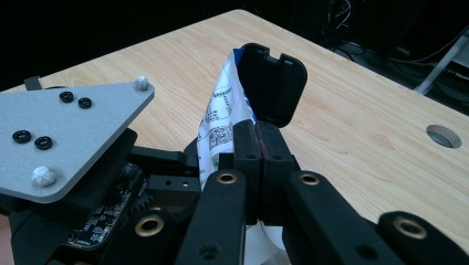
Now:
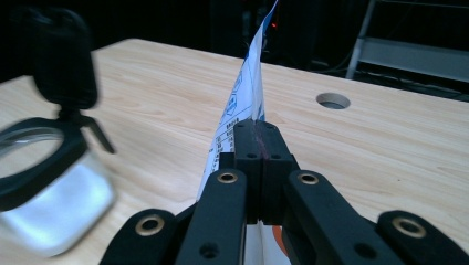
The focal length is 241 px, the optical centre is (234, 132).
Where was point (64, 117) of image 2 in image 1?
hidden
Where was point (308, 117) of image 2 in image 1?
[416, 149]
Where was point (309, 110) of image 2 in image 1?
[418, 142]
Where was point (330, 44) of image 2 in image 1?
[421, 32]
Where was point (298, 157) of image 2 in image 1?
[405, 188]
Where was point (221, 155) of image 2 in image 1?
on the gripper
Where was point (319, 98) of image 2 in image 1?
[428, 129]
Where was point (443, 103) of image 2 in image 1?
out of view
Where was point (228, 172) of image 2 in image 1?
on the gripper
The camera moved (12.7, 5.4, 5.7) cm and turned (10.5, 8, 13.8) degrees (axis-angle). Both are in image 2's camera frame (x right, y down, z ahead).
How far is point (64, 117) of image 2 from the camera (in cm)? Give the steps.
Same point in image 1: hidden, so can't triangulate
Estimated depth ≈ 19.9 cm
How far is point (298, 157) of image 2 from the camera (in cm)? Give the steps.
Same point in image 1: (405, 188)
Lens distortion: small
Corrected for the turn = (405, 188) rotated by (-10.5, -8, -13.8) degrees = (378, 192)
Parallax in x = 378 − 298 = 80 px
Pixels from centre = 378 − 234 = 144 px
Depth = (focal length × move right − pixels from centre × move ahead) / parallax = (241 × 12.7 − 144 × 5.7) / 80 = (3060.7 − 820.8) / 80 = 2239.9 / 80 = 28.0 cm
